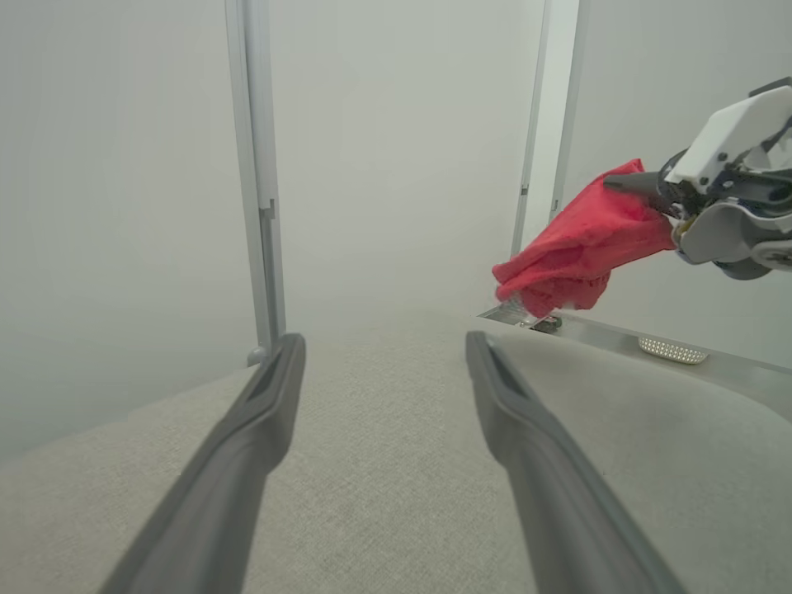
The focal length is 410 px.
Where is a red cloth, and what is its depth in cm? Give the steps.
Location: (606, 232)
Endpoints: (521, 295), (647, 204)
Size in pixels = √((647 − 521)² + (295 − 204)²) = 155 px
Physical size ≈ 14.7 cm
Depth = focal length × physical size ÷ size in pixels = 410 × 14.7 ÷ 155 = 38.9 cm
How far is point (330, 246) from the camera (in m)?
0.812
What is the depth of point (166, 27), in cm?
50.4
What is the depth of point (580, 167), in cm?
119.9
